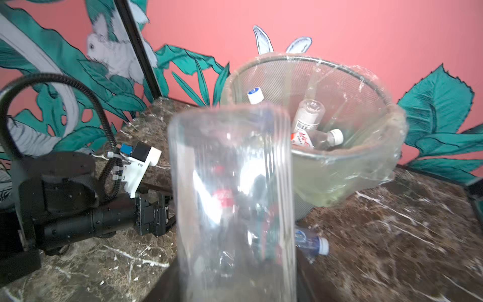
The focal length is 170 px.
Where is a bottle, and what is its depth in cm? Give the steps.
Position in the image: (311, 110)
Edge pixels: (296, 113), (319, 122)
Apparent span = √((319 - 296)² + (122 - 113)²) = 25 px
Physical span ≈ 5.6 cm
Depth = focal length · physical span / apparent span = 170 · 5.6 / 25 = 38.1 cm
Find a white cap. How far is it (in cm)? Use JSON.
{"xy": [255, 96], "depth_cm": 31.4}
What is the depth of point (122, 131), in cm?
63.2
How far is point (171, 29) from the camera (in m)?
0.583
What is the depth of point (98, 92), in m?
0.587
